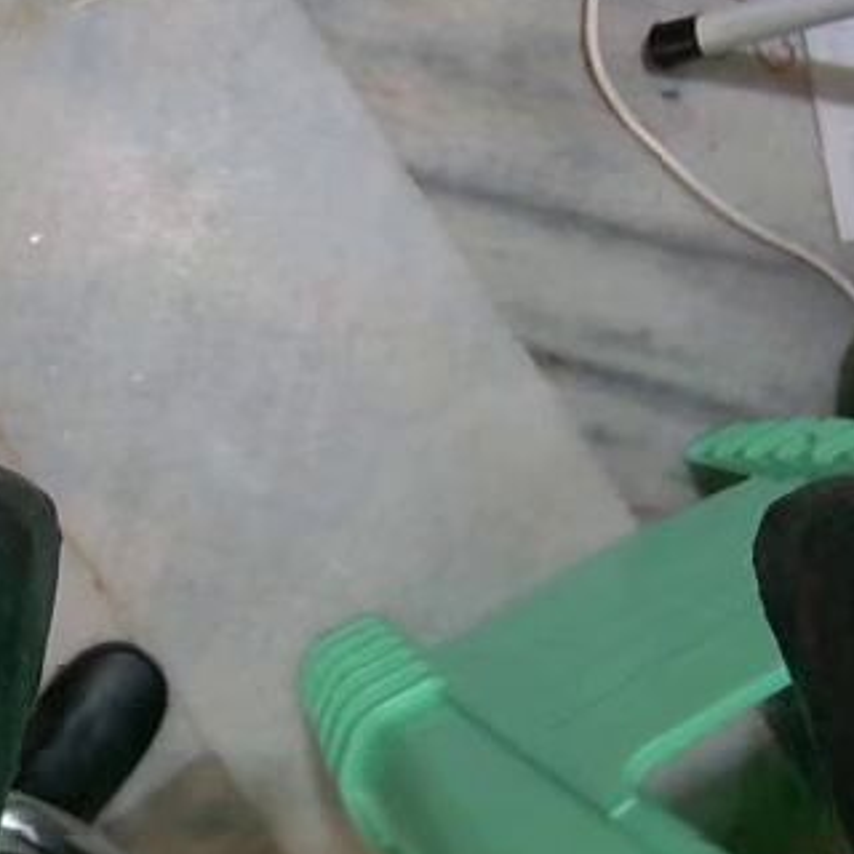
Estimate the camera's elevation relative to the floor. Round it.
The camera is at 0.64 m.
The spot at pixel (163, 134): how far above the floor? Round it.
It's 0.00 m up.
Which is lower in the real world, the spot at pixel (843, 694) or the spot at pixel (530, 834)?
It's the spot at pixel (530, 834).
